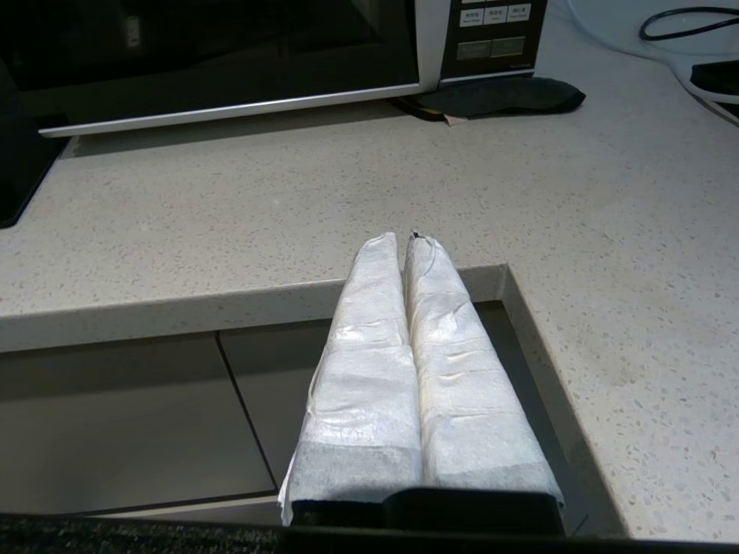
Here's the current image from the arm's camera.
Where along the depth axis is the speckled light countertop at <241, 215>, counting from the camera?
15.8 in
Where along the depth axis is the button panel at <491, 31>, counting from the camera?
18.4 in
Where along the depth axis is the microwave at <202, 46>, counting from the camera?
16.7 in
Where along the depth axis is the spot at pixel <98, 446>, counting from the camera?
17.3 in
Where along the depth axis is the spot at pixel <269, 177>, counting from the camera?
17.4 in
